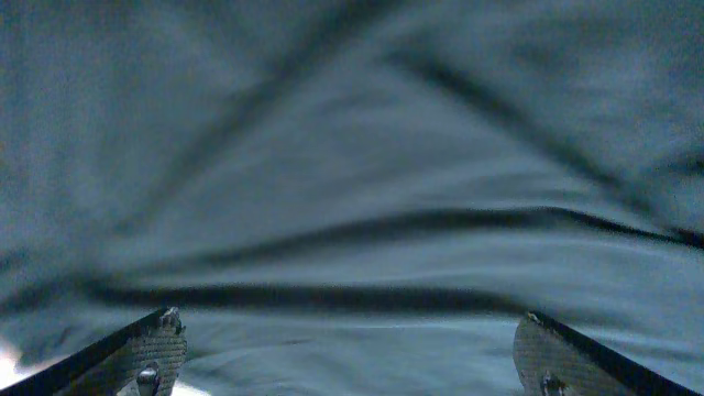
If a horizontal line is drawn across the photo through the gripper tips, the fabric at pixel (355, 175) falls above it.
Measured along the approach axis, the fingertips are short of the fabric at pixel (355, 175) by 5 in.
